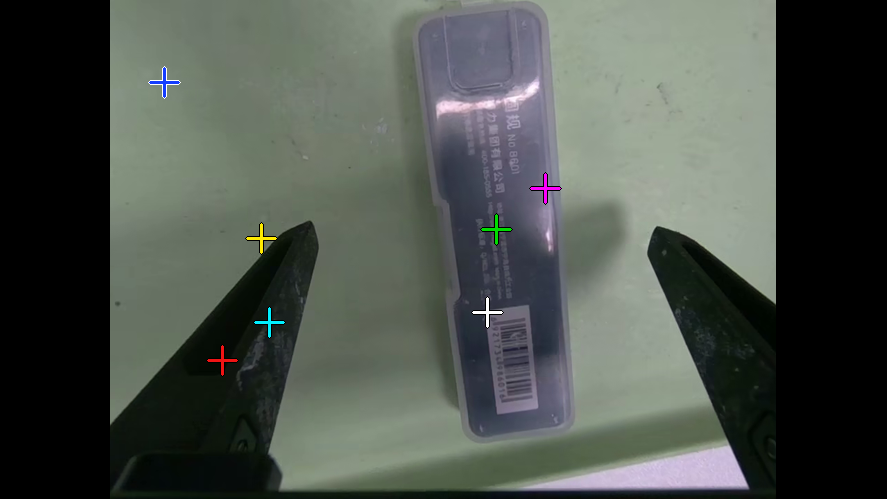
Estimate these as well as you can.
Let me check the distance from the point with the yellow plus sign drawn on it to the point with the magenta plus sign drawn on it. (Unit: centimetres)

8.8 centimeters

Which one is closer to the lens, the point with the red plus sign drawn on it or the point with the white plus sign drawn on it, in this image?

the point with the red plus sign drawn on it

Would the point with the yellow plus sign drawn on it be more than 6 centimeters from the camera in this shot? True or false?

true

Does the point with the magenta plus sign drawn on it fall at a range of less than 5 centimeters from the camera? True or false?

false

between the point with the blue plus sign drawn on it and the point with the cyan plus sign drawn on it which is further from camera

the point with the blue plus sign drawn on it

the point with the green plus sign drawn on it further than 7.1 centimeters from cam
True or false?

true

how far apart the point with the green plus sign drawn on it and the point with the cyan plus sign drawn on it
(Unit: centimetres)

6.6 centimeters

